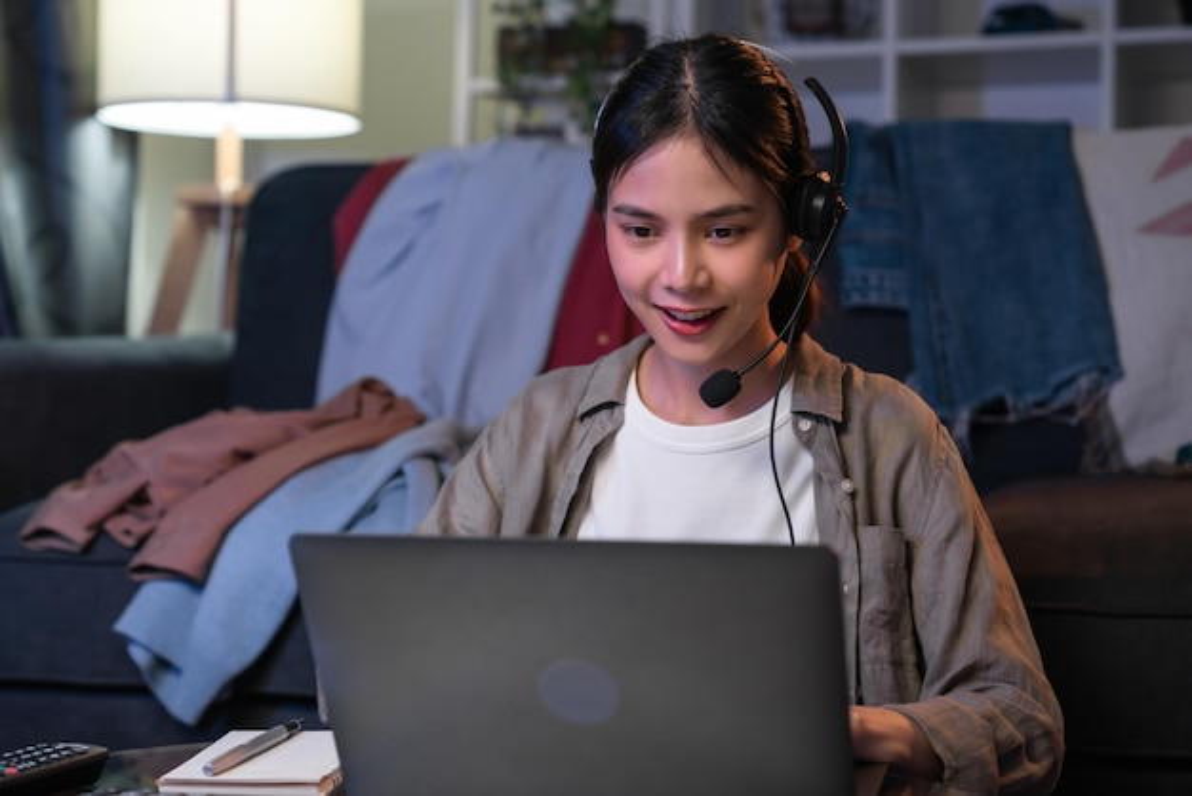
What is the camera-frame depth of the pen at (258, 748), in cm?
238.1
